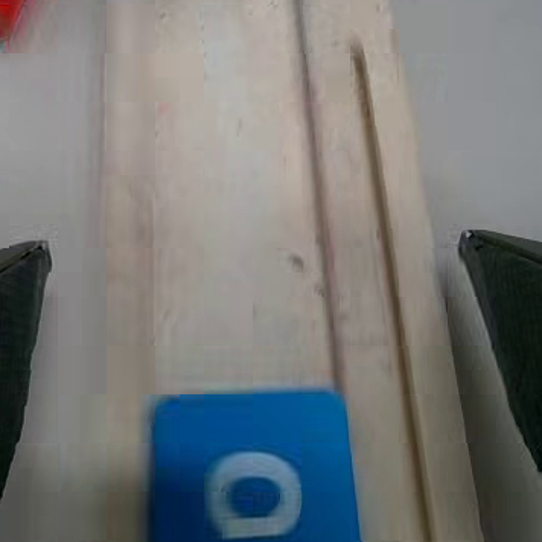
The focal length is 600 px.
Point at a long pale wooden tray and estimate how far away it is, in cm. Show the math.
Pixel: (270, 247)
Edges: (108, 261), (433, 261)
Apparent size = 433 - 108 = 325 px
True size ≈ 5.8 cm
Distance from the camera = focal length × true size / apparent size = 600 × 5.8 / 325 = 10.7 cm
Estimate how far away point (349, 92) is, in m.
0.12
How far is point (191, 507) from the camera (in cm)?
8.7
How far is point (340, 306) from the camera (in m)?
0.10
